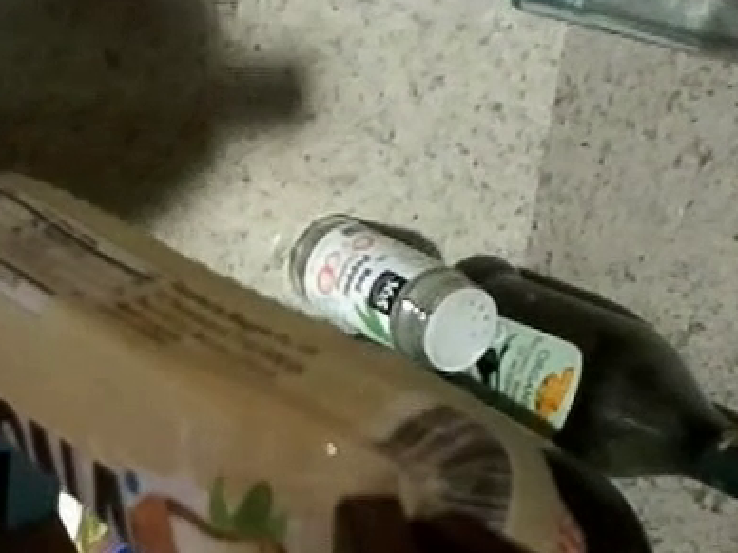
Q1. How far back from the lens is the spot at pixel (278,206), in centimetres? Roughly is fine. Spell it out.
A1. sixty-seven centimetres

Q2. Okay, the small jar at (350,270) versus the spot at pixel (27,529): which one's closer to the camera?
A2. the spot at pixel (27,529)

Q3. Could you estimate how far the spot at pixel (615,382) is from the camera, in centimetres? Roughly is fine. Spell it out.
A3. sixty-eight centimetres

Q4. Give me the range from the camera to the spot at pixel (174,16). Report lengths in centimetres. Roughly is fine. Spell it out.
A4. sixty centimetres

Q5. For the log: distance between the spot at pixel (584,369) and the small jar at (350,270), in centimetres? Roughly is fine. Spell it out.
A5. thirteen centimetres

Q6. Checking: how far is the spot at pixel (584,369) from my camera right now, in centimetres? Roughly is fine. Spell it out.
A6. sixty-nine centimetres

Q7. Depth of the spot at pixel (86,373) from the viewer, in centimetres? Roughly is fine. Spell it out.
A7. twenty-two centimetres

